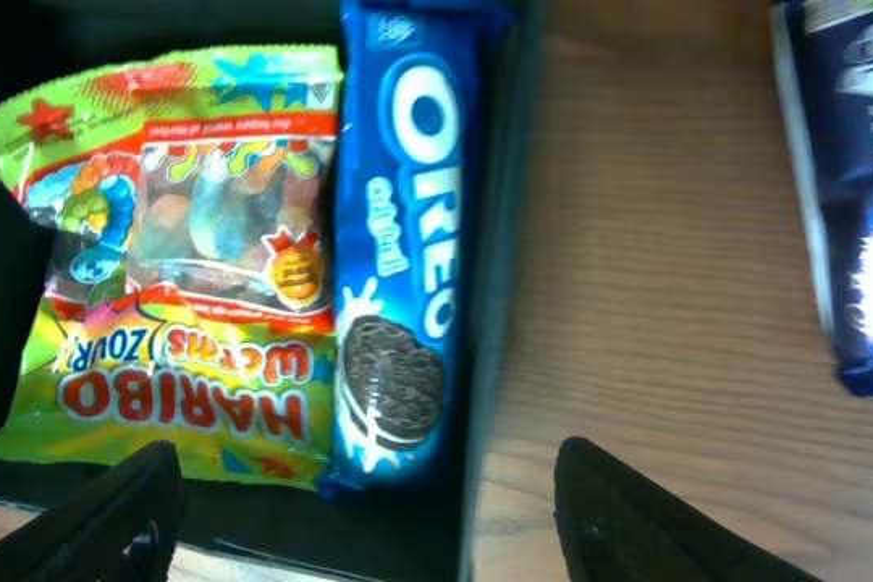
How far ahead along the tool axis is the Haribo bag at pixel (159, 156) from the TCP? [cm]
The approach-axis offset between the TCP and the Haribo bag at pixel (159, 156) is 12.2 centimetres.
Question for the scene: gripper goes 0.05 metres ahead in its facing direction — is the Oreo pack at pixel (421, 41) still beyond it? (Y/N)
Y.
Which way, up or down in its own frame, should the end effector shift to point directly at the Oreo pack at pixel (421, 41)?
In the tool frame, pointing straight at the Oreo pack at pixel (421, 41) requires the gripper to move up.
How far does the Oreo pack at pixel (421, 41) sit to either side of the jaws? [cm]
The sideways correction needed to align the end effector with the Oreo pack at pixel (421, 41) is 1.8 centimetres right.
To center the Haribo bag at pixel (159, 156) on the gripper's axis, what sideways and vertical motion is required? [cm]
In the end effector's frame, pointing the fingers straight at the Haribo bag at pixel (159, 156) calls for a shift of 7.4 centimetres left and 3.6 centimetres up.
